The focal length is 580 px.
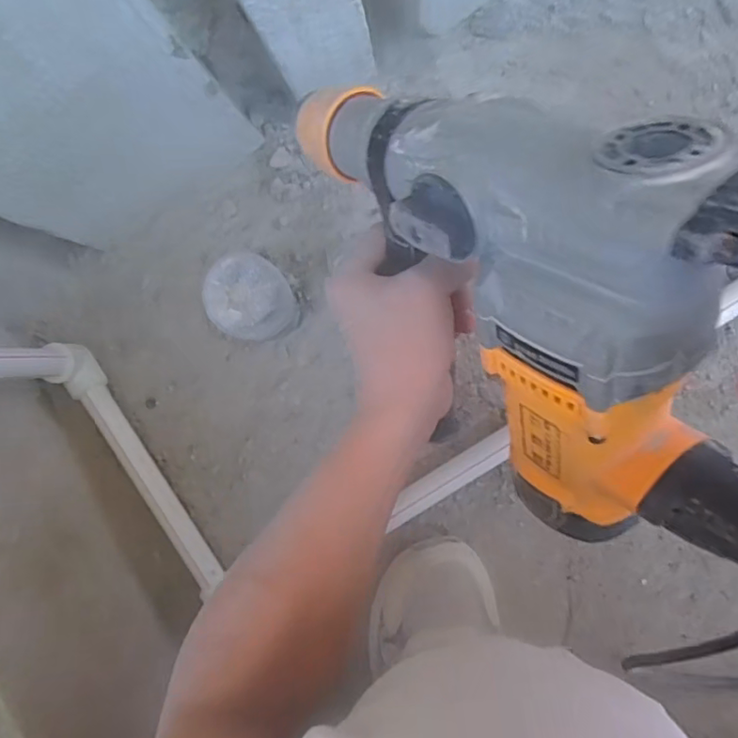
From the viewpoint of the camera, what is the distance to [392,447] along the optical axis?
328 mm

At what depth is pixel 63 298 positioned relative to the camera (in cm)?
54.4

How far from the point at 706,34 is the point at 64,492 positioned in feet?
2.171

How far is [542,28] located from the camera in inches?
20.16

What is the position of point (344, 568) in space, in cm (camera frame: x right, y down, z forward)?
(-1.4, 11.3, 32.4)

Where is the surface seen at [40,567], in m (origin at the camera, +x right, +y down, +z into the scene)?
(-0.249, 0.151, 0.423)

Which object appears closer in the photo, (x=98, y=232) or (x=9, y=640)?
(x=9, y=640)

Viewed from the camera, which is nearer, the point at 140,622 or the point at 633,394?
the point at 633,394

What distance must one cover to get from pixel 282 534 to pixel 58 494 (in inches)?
10.40

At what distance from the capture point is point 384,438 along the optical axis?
32.8cm

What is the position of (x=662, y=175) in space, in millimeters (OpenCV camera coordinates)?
(97, -64, 200)

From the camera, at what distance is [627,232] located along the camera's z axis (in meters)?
0.210

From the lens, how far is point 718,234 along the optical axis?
0.595ft

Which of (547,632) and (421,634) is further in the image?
(547,632)

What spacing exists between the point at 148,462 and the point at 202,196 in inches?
9.76

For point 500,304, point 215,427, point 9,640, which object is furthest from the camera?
point 215,427

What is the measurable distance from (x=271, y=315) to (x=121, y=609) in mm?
285

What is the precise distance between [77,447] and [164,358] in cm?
12.0

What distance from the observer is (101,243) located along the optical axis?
1.680 ft

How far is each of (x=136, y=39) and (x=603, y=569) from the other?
1.761 feet

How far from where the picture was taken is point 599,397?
0.833 feet

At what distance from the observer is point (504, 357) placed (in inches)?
11.72

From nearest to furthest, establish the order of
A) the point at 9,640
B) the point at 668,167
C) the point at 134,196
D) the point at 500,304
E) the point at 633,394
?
the point at 668,167, the point at 633,394, the point at 500,304, the point at 9,640, the point at 134,196
